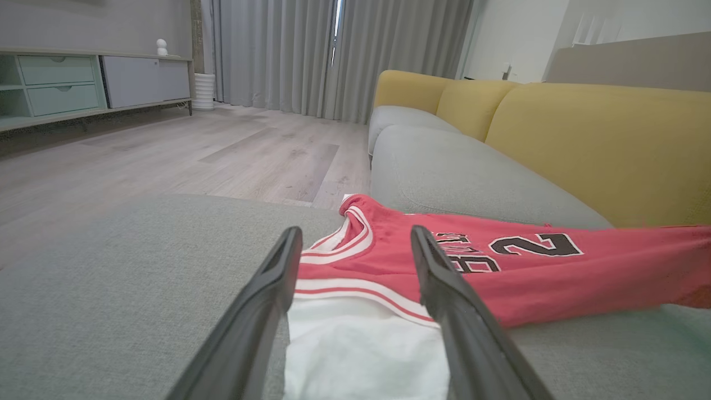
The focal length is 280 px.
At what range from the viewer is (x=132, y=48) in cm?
217.8

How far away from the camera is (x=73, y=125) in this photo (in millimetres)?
1791

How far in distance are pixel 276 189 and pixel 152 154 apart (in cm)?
80.3

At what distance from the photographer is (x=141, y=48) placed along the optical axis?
7.410 feet

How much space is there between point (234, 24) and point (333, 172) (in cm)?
268.3

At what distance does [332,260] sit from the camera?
281 mm

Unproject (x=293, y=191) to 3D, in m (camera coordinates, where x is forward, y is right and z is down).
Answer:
(1.351, -0.303, -0.042)

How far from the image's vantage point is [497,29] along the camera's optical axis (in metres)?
2.32

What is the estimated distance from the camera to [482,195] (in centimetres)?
63.6

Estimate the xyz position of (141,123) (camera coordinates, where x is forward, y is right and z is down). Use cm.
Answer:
(208.0, -164.2, -59.0)

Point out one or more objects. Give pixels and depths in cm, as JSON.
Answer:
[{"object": "sleeve", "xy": [360, 346], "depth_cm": 18.7}]

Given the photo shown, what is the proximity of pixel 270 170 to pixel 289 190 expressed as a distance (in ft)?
0.96

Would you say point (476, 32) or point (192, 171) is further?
point (476, 32)

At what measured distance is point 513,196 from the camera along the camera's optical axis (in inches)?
25.61

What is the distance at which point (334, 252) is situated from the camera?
29.7 centimetres

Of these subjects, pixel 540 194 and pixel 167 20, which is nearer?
pixel 540 194

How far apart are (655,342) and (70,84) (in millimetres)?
2323

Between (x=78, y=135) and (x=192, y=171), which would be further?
(x=78, y=135)
